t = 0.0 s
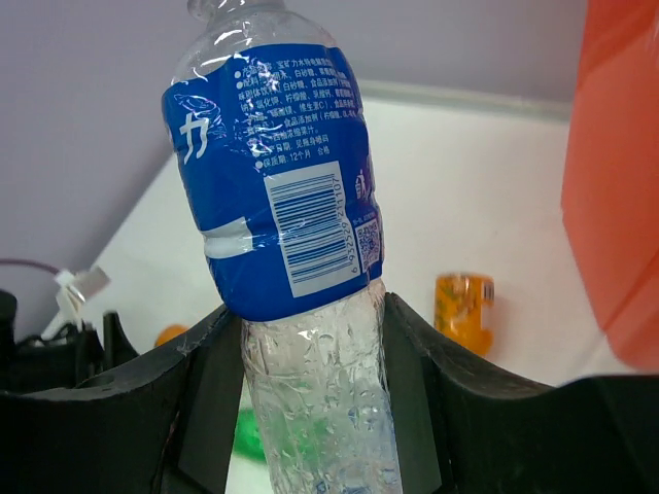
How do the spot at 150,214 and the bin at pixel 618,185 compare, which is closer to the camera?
bin at pixel 618,185
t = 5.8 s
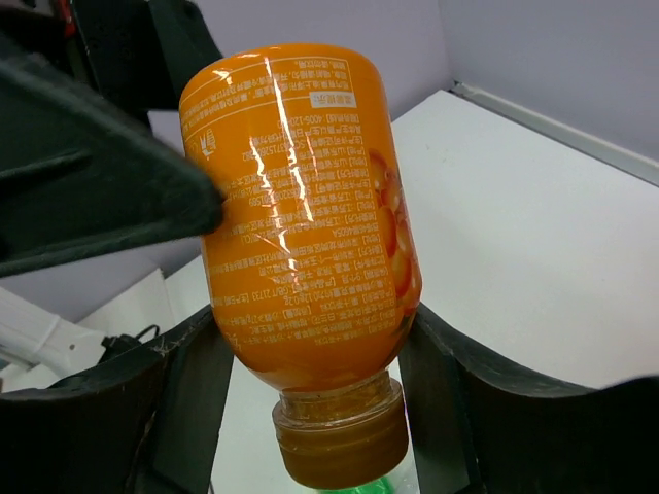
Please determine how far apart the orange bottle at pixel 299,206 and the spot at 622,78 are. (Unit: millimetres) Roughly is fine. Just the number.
619
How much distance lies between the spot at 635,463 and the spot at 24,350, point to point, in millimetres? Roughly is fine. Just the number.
575
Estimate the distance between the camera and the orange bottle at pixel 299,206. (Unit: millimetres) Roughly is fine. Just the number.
98
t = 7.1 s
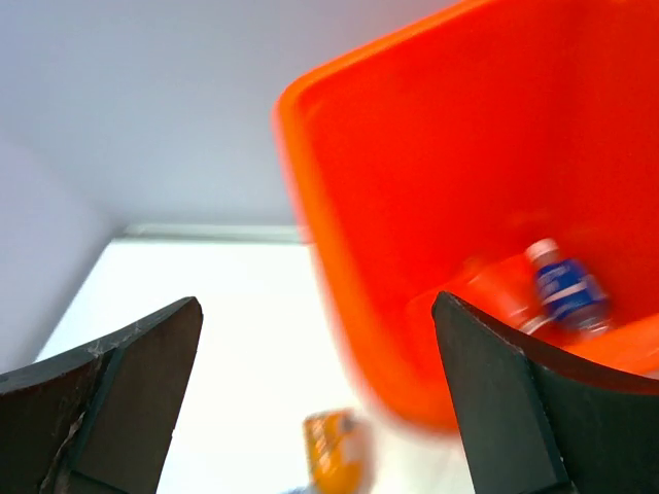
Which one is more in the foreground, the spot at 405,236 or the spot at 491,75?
spot at 491,75
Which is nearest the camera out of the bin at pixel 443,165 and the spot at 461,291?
bin at pixel 443,165
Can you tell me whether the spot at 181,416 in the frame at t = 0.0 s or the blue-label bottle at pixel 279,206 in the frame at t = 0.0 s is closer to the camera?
spot at 181,416 in the frame at t = 0.0 s
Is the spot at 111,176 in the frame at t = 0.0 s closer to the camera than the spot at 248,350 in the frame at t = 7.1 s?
No
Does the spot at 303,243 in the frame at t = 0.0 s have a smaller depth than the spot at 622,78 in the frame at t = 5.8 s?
Yes
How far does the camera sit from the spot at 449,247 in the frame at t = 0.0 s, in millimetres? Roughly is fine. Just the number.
532
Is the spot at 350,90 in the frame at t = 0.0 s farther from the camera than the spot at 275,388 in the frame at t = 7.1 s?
No
